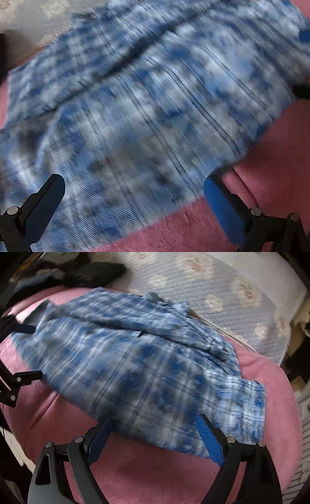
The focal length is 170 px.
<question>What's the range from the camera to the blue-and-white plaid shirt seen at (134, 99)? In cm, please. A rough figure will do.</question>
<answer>18 cm</answer>
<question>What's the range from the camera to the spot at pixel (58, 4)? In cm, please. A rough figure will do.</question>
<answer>35 cm</answer>
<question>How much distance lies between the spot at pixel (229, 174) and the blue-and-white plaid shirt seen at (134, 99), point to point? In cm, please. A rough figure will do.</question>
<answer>12 cm</answer>
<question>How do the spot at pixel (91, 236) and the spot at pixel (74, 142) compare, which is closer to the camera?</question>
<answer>The spot at pixel (91, 236)</answer>
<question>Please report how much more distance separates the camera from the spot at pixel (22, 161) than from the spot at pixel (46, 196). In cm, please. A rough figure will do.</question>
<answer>6 cm</answer>
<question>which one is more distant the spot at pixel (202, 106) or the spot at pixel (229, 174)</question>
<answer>The spot at pixel (202, 106)</answer>
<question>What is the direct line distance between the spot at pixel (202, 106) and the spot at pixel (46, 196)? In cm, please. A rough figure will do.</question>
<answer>15 cm</answer>
